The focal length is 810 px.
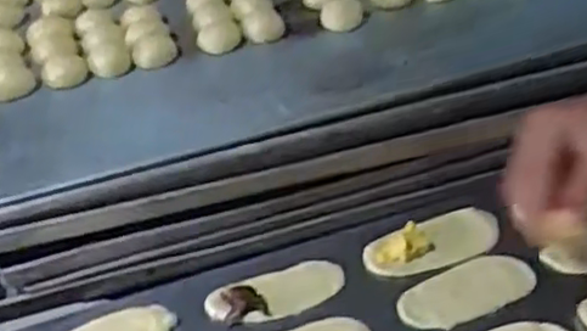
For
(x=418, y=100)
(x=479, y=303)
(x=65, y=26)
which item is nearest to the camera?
(x=479, y=303)

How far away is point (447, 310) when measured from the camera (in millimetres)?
666

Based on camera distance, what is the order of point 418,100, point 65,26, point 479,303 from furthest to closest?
point 65,26, point 418,100, point 479,303

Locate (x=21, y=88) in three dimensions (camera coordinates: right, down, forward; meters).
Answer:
(-0.274, -0.078, 0.796)

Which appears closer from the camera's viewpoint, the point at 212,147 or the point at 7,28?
the point at 212,147

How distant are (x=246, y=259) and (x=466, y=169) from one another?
22.7cm

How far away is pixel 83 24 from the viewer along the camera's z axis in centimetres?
85.8

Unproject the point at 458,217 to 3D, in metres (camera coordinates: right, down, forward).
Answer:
(0.149, 0.047, 0.740)

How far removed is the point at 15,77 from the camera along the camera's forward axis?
800 mm

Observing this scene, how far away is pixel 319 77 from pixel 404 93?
0.103 m

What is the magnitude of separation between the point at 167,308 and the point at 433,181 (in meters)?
0.283

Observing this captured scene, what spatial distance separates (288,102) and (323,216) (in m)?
0.112

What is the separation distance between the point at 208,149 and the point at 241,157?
3.0 centimetres

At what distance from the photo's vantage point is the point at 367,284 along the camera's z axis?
684 millimetres

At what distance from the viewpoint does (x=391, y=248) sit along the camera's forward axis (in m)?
0.710

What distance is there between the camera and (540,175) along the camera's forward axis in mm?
652

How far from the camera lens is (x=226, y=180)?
2.311 feet

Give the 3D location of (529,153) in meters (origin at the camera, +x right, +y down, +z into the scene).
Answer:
(0.186, -0.009, 0.649)

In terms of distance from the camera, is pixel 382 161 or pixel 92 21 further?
pixel 92 21

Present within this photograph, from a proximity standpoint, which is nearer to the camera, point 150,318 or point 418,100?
point 150,318

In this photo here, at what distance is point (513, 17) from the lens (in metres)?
0.901

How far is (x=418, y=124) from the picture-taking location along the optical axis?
0.749m

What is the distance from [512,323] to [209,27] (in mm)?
448
